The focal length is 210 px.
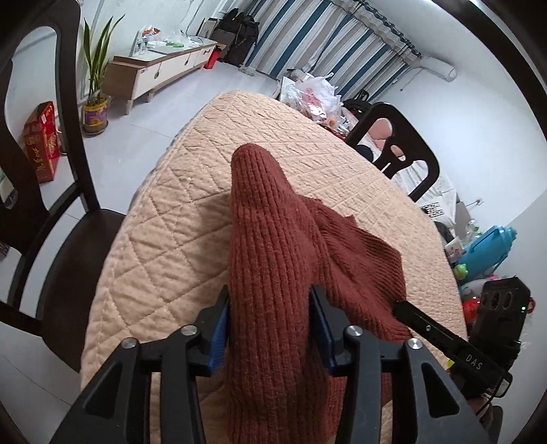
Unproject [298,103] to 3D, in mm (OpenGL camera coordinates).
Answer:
(180, 827, -1130)

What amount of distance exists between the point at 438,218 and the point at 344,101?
2455 mm

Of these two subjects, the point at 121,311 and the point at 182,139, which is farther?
the point at 182,139

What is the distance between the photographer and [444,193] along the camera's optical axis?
5.292ft

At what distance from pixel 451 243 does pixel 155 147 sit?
1.64 meters

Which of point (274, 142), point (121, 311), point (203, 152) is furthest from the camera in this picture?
point (274, 142)

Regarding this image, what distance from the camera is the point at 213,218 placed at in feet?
0.54

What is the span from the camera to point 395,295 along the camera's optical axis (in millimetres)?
160

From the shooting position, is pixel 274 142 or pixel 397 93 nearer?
pixel 274 142

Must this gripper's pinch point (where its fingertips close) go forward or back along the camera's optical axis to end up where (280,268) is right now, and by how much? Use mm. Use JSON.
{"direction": "back", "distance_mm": 28}

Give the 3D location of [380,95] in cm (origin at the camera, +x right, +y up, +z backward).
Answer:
(220.0, 278.7, -307.0)

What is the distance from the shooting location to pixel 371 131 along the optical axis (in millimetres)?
2602

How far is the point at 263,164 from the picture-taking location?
0.14 metres

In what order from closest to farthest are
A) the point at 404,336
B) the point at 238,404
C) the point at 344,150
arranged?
the point at 238,404
the point at 404,336
the point at 344,150

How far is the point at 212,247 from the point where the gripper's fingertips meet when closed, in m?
0.05

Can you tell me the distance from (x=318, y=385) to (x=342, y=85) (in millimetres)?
4390

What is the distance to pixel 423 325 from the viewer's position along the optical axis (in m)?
0.14

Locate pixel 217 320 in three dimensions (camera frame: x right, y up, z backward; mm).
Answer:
(-22, -36, -83)

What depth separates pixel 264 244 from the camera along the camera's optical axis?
0.357 ft

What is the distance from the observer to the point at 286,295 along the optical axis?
0.10 m

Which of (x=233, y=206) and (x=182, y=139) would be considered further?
(x=182, y=139)

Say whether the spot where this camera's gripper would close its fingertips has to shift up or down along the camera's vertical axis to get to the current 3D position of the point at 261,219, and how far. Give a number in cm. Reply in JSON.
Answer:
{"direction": "up", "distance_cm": 4.4}

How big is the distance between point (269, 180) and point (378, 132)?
126.82 inches

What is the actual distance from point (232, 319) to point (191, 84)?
238.9 centimetres

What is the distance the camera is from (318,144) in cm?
35.9

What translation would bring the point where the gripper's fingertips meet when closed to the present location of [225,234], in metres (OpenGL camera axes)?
(-0.034, 0.035, -0.031)

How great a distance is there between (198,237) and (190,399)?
0.386 feet
